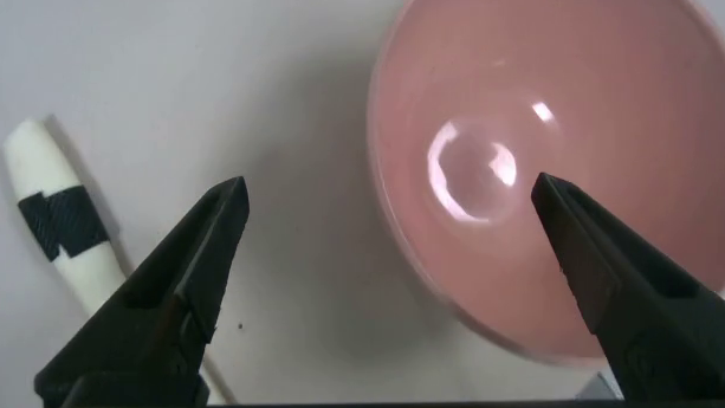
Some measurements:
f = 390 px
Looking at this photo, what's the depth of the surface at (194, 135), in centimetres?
Approx. 17.5 cm.
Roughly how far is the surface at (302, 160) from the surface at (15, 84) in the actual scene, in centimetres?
Approx. 12.4 cm.
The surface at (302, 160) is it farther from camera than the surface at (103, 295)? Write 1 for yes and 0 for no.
1
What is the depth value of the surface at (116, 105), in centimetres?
Approx. 17.0 cm.
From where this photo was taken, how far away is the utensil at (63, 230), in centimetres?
Approx. 14.8 cm.
